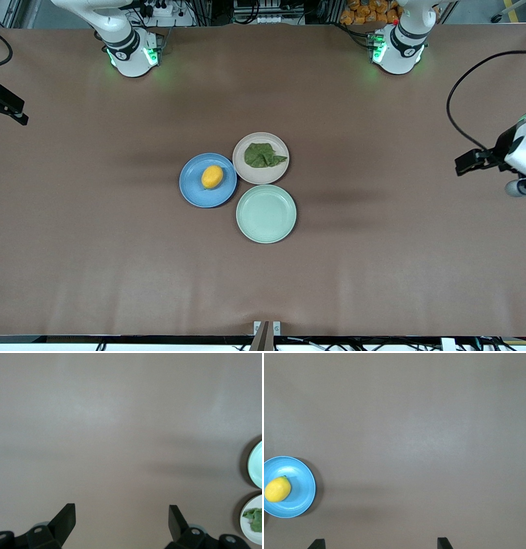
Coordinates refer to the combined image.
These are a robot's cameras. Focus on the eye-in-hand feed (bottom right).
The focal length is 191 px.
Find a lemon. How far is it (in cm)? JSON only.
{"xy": [276, 488], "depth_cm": 56.9}
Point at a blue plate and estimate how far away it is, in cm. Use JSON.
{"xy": [300, 495], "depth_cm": 61.6}
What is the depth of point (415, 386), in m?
0.59
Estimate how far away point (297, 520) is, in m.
0.63
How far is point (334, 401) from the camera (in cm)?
59.5
